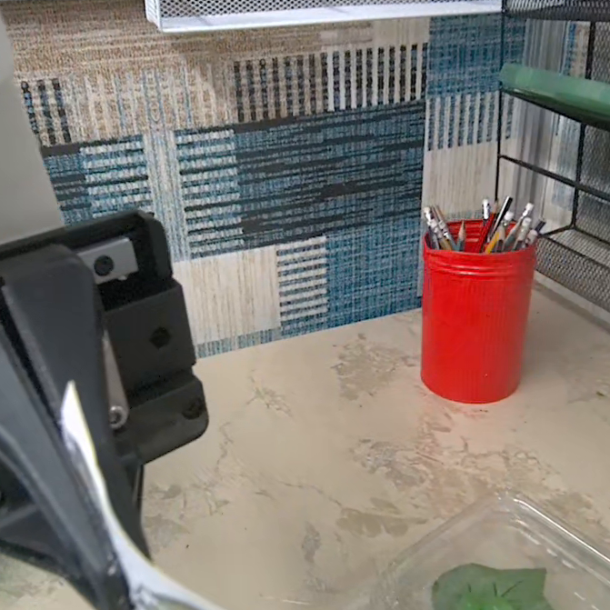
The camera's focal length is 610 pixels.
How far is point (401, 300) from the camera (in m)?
0.890
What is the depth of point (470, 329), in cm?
61.3
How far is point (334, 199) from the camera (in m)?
0.792
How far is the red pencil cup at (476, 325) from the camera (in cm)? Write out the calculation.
Physical size ≈ 15.2 cm
Endpoints: (474, 403), (479, 253)
Size in the image = √((479 − 474)² + (403 − 253)²) = 150 px
Depth = focal length × physical size / size in the image = 610 × 15.2 / 150 = 61.8 cm
